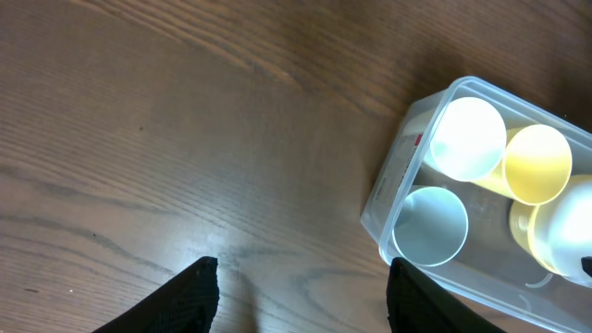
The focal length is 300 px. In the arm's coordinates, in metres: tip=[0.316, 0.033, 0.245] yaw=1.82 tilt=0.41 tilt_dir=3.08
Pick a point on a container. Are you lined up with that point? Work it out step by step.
Container: at (384, 189)
Where the gripper would land: (268, 180)
Gap right in the picture ≈ 0.123 m
Gap up in the picture ≈ -0.006 m
Picture right, in the arm's axes = (cos(yaw), sin(yaw)) = (cos(1.82), sin(1.82)) = (-0.247, 0.969)
Picture up, in the arm's axes = (-sin(yaw), cos(yaw)) = (-0.969, -0.247)
Move = gap right * picture right + gap up * picture up = 0.123 * (-0.247, 0.969) + (-0.006) * (-0.969, -0.247) = (-0.025, 0.121) m
Target = tip + move = (0.316, 0.033) + (-0.025, 0.121) = (0.291, 0.154) m
Distance to move = sqrt((-0.025)^2 + 0.121^2) = 0.124 m
Lined up (within 0.02 m)? 0.124 >= 0.02, so no
